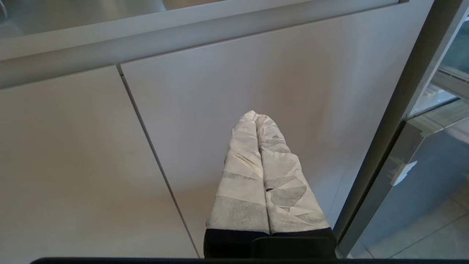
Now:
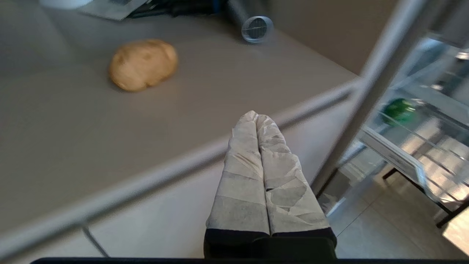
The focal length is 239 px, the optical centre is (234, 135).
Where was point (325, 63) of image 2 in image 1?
out of view
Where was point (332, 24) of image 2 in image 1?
out of view
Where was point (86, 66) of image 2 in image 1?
out of view
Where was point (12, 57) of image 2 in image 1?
out of view
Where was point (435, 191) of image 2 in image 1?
out of view
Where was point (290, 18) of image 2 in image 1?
out of view
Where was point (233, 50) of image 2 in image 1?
out of view
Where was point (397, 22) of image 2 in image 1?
out of view
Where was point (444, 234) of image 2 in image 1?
out of view
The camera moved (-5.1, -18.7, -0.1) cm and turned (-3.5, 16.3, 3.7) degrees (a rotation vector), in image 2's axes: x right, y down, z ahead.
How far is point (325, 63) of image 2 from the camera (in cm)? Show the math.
In image 1: out of view, so can't triangulate
Depth by eye ≈ 45.7 cm
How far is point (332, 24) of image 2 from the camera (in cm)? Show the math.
In image 1: out of view, so can't triangulate
Depth by eye ≈ 43.6 cm
